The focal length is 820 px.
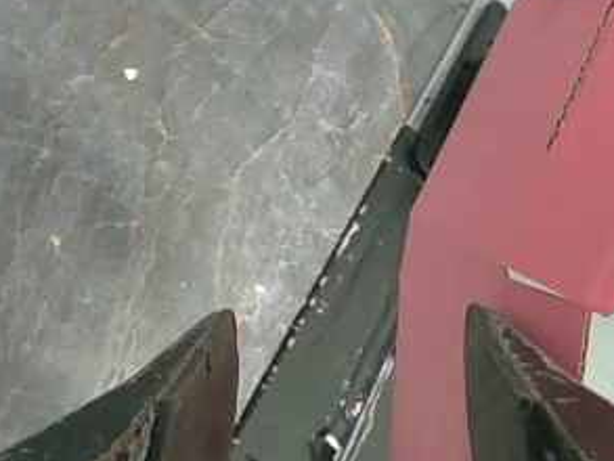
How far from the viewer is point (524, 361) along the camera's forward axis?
0.363 ft

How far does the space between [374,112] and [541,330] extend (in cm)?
39.9

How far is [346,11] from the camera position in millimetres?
539

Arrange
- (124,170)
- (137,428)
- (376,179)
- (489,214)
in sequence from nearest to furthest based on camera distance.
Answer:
(137,428)
(489,214)
(124,170)
(376,179)

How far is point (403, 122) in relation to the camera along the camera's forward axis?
21.56 inches

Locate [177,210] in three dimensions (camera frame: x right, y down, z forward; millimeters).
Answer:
(-65, -10, 418)

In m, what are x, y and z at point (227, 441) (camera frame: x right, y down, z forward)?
(-0.013, 0.035, 0.138)

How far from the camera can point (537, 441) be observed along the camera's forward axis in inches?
3.52

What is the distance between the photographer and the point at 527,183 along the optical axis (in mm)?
162

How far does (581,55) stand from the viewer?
0.159 metres

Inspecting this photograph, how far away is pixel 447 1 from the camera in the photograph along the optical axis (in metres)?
0.617

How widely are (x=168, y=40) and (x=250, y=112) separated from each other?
0.195 ft

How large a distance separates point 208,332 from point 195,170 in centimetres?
30.7

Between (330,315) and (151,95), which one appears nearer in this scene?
(151,95)

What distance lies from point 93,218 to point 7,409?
0.093 meters

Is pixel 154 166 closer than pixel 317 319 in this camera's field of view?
Yes

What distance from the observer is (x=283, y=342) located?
441mm

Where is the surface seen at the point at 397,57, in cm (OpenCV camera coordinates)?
(6.2, -11.9, 56.1)

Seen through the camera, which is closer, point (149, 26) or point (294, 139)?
point (149, 26)

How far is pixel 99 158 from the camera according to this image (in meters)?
0.397

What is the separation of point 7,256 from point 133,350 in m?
0.070

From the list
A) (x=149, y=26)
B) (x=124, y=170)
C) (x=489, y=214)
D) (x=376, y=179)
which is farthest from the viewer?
(x=376, y=179)

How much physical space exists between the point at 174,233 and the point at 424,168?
0.196 m
